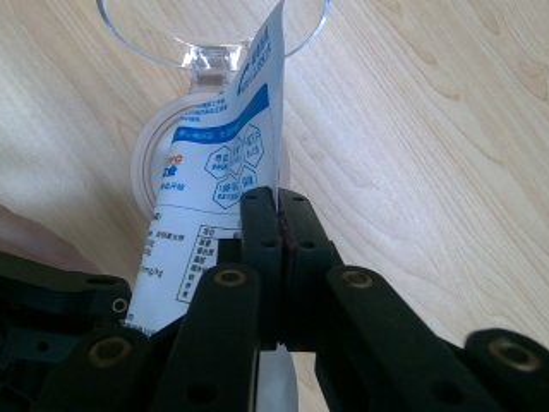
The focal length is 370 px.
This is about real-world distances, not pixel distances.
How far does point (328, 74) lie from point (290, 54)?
3.2 centimetres

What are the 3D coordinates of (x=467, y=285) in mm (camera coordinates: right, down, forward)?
(154, 64, 313)

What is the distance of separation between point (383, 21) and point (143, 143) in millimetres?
217

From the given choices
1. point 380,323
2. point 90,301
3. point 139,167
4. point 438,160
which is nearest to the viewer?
point 380,323

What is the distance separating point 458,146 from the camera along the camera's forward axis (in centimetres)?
30.7

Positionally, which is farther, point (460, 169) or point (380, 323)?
point (460, 169)

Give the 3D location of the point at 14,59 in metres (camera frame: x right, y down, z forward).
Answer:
(-0.181, -0.102, 0.242)

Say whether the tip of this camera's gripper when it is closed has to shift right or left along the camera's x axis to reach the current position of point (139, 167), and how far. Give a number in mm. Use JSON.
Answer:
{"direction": "left", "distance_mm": 63}

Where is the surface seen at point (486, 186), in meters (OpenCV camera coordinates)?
(0.168, -0.016, 0.313)

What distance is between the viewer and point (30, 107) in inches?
9.66

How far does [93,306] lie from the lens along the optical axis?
96 millimetres

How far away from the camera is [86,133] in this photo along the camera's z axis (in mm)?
253

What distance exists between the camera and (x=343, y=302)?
2.70 inches

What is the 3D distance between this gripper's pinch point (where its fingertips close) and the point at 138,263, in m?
0.185

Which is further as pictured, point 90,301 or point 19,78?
point 19,78

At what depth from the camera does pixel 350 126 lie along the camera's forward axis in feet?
0.950

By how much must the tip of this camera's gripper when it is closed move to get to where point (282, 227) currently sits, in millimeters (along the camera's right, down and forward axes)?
(4, -1, -20)

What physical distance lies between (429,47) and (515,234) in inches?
6.50

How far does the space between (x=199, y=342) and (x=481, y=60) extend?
334mm

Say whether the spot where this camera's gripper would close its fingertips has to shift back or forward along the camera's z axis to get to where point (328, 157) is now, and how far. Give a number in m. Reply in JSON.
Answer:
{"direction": "forward", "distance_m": 0.175}

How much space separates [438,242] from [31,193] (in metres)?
0.308

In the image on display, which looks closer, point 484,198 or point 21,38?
point 21,38

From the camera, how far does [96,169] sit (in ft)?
0.838

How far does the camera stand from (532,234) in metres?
0.322

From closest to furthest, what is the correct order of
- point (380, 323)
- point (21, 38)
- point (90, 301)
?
point (380, 323)
point (90, 301)
point (21, 38)

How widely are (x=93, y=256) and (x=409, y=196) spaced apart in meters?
0.242

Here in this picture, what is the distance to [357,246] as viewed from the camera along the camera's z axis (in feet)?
0.966
